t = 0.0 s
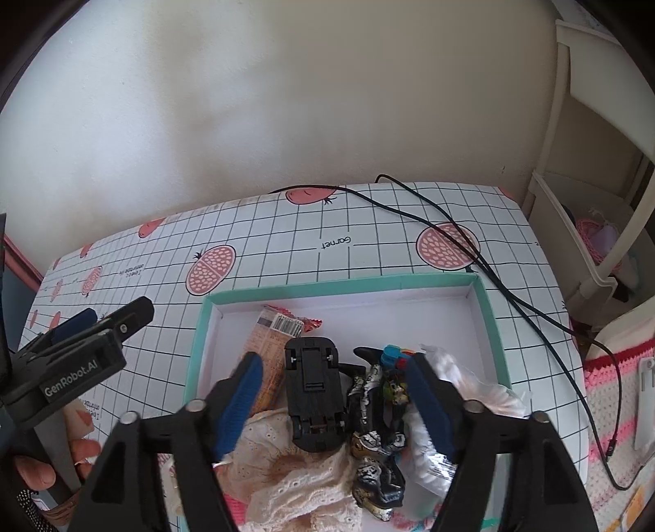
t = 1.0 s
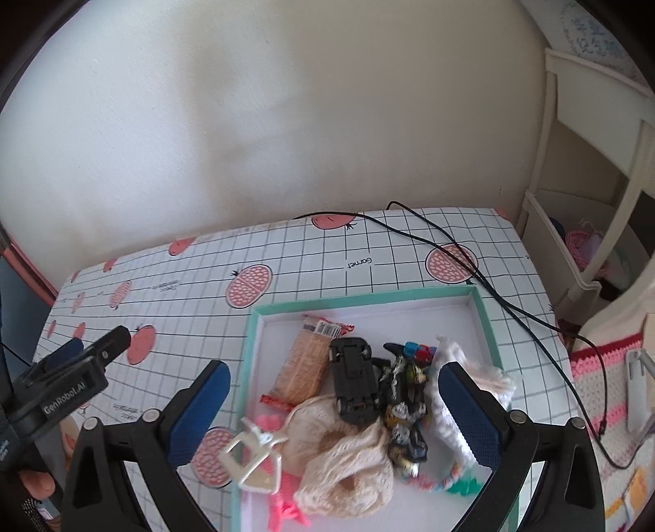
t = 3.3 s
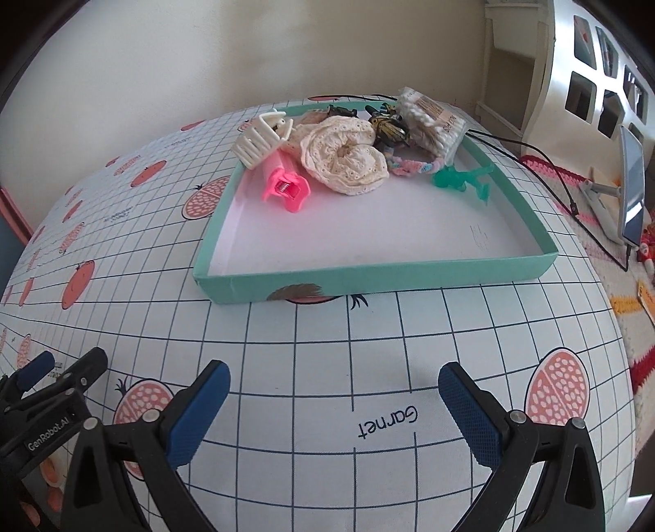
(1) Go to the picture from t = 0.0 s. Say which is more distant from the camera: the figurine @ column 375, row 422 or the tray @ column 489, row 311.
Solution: The tray.
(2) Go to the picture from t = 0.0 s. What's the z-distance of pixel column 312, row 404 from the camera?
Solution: Roughly 137mm from the viewpoint.
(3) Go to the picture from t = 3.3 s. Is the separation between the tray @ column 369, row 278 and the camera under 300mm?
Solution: Yes.
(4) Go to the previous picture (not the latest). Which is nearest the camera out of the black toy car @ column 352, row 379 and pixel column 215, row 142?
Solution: the black toy car @ column 352, row 379
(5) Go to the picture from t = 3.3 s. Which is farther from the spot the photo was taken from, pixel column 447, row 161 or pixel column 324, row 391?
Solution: Pixel column 447, row 161 is farther.
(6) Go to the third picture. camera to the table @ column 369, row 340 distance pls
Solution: It's roughly 131mm from the lens.
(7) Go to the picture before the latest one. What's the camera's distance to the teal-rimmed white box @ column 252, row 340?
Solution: It's 236mm away.
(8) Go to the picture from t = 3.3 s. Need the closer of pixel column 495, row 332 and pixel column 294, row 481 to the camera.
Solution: Pixel column 294, row 481, it seems.
